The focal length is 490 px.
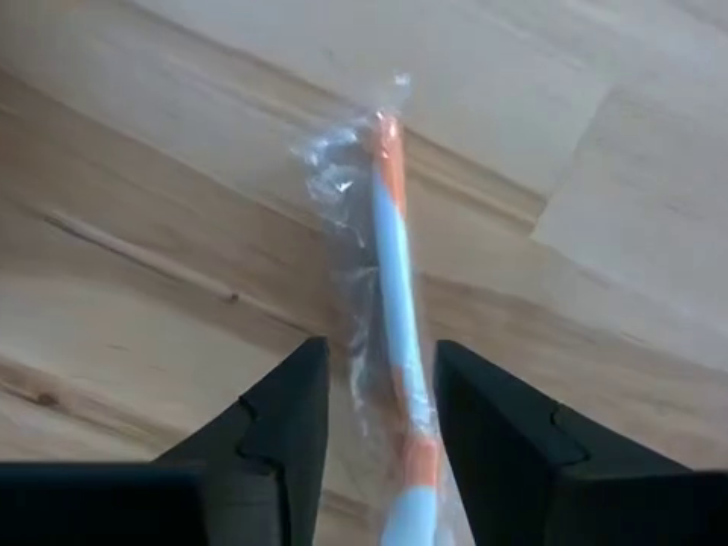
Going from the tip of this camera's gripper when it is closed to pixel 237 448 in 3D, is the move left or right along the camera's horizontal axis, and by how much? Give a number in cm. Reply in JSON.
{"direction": "left", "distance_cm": 1.8}

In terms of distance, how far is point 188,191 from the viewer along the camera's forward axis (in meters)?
0.120

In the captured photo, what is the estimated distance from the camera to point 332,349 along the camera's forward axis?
0.432ft

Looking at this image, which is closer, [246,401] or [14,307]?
[246,401]

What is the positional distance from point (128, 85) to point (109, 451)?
0.322 ft

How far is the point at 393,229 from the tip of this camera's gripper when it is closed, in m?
0.033

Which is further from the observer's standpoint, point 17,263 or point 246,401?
point 17,263

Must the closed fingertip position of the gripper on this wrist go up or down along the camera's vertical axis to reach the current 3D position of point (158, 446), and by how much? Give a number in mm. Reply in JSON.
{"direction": "down", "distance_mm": 29}

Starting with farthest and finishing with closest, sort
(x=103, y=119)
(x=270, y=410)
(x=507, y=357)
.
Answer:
1. (x=507, y=357)
2. (x=103, y=119)
3. (x=270, y=410)

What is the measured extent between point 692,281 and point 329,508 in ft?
0.390

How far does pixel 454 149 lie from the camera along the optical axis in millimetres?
124

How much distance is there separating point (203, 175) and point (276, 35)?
37mm

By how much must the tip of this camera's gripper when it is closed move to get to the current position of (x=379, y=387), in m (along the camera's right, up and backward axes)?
(0.001, -0.011, -0.024)

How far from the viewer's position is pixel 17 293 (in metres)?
0.121

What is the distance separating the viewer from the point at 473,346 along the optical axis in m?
0.135

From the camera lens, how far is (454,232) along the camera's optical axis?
12.8 centimetres

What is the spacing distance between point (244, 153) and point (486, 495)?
0.091 metres

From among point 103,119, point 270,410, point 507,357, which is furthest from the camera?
point 507,357

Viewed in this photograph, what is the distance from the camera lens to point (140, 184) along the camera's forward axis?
0.388 feet

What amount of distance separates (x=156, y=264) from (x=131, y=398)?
3.9 centimetres

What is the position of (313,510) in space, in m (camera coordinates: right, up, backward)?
(-0.009, -0.042, -0.085)

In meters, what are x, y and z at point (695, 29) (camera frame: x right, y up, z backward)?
(0.080, 0.059, -0.124)

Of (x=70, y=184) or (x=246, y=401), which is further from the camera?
(x=70, y=184)

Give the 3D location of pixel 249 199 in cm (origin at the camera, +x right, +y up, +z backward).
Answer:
(-2.9, 1.8, -12.2)

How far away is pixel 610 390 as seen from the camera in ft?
0.464

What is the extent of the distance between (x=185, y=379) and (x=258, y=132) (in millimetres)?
68

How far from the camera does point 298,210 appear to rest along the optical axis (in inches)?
4.85
